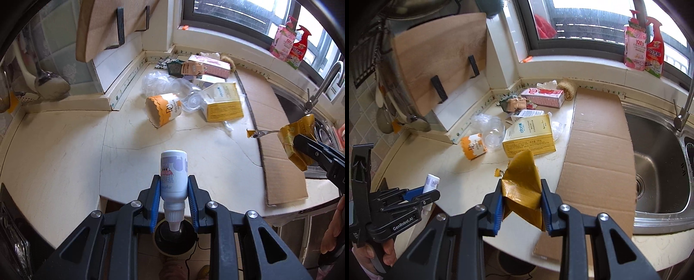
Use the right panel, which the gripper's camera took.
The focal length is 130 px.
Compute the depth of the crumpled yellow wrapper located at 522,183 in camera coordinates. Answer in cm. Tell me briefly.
Roughly 10.7 centimeters from the viewpoint.
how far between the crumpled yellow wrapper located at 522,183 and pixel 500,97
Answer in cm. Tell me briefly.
They're about 44.9 centimeters apart.
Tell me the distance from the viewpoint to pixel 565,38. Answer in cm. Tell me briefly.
I'd say 39.9 centimeters.
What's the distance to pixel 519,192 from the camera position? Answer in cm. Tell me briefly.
Close to 10.2 centimeters.
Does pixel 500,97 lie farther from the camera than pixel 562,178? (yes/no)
yes
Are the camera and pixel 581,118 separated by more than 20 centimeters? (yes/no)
yes
